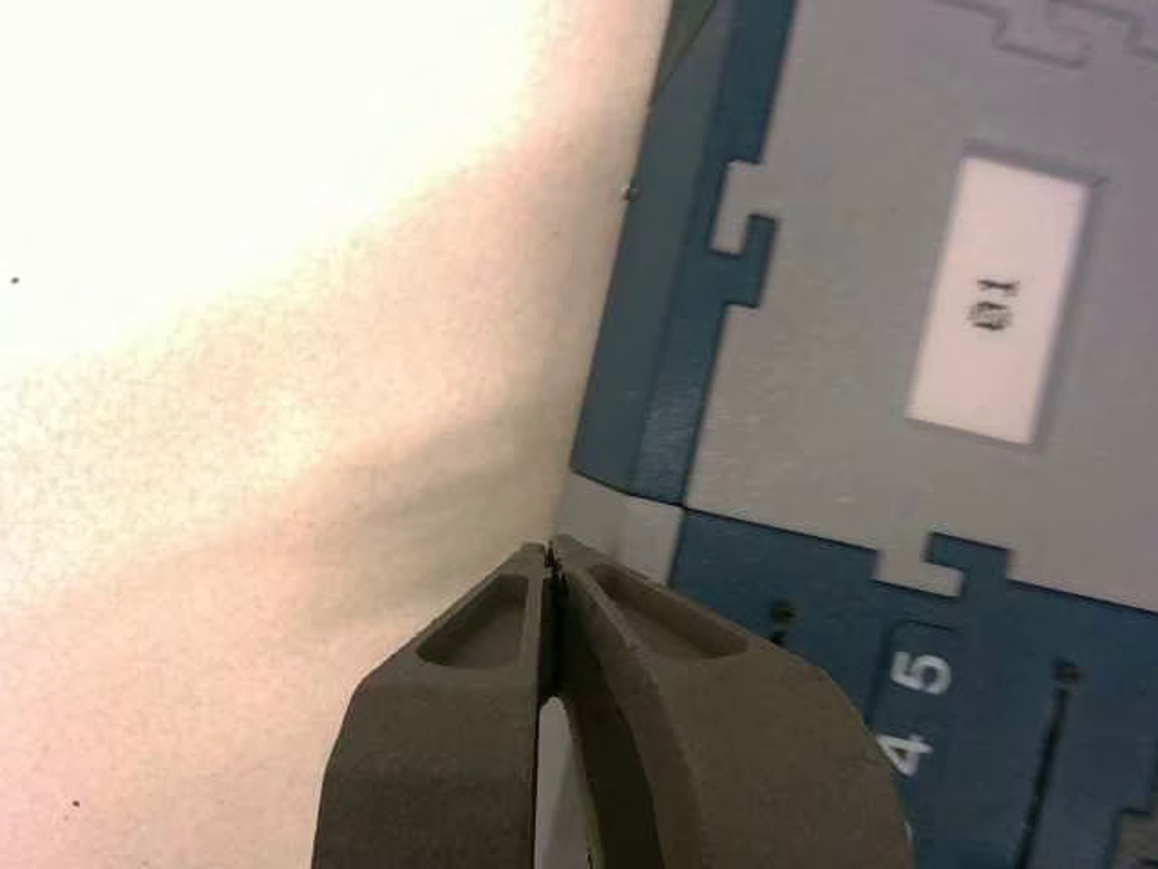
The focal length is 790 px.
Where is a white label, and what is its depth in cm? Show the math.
Pixel: (1019, 207)
Edges: (968, 430), (1027, 170)
Span in pixels = sqrt((1027 - 968)^2 + (430 - 170)^2) = 267 px
Actual span ≈ 4.8 cm
Distance = focal length * actual span / span in pixels = 790 * 4.8 / 267 = 14.2 cm
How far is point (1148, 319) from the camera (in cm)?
14.1
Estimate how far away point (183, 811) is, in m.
0.214
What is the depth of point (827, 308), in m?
0.138
